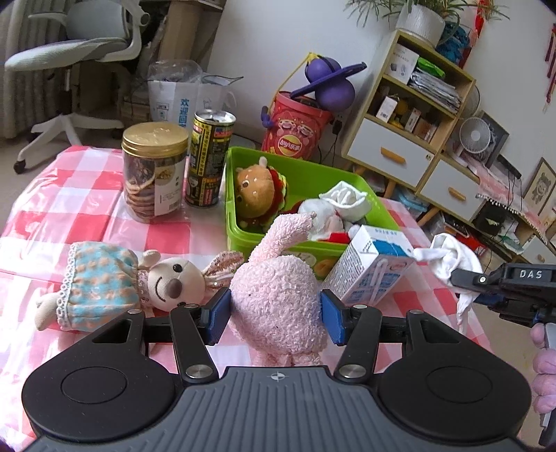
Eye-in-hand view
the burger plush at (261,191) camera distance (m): 0.30
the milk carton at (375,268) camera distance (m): 0.23
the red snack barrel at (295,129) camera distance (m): 1.02
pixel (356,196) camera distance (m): 0.33
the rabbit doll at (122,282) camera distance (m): 0.18
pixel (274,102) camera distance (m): 1.05
